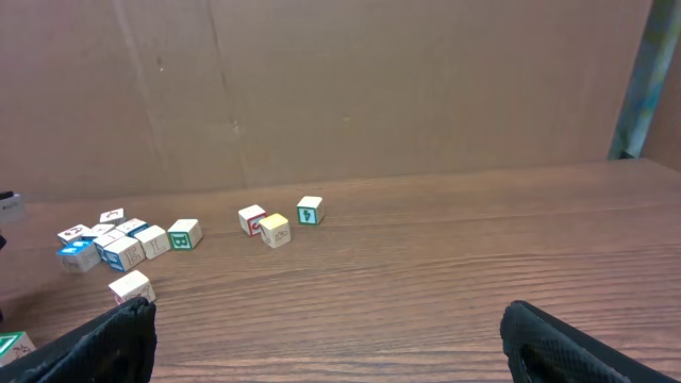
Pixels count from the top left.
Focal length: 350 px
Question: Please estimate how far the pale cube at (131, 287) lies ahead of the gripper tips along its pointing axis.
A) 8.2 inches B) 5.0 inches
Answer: A) 8.2 inches

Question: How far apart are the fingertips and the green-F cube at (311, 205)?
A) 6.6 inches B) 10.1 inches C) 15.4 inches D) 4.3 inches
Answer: C) 15.4 inches

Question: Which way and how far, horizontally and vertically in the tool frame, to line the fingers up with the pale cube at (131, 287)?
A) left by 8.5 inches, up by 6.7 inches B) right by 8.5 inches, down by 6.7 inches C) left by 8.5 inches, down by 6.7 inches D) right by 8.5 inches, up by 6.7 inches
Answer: C) left by 8.5 inches, down by 6.7 inches

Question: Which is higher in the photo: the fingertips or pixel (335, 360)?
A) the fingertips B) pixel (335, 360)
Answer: A) the fingertips

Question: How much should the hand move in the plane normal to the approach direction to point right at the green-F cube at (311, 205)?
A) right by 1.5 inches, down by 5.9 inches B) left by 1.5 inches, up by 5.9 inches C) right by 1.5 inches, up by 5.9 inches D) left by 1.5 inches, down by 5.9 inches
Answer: D) left by 1.5 inches, down by 5.9 inches

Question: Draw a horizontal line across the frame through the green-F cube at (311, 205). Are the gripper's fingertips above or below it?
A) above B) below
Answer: B) below

